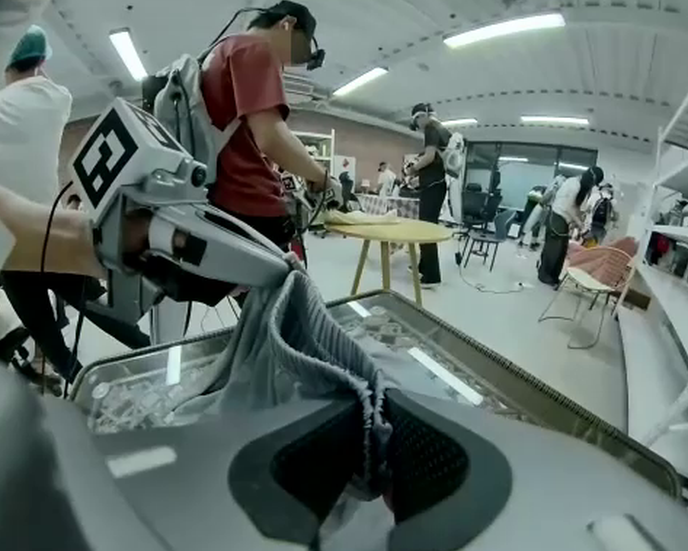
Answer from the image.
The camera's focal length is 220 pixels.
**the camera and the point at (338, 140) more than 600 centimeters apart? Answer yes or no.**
No

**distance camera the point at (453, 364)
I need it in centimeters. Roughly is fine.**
29 centimeters

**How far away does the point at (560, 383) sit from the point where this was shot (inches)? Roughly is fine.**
32 inches

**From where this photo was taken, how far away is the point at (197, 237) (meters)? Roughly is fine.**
0.14 meters

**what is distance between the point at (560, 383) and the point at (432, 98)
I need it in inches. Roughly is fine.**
198 inches

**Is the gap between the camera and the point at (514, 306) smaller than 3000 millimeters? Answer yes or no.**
Yes

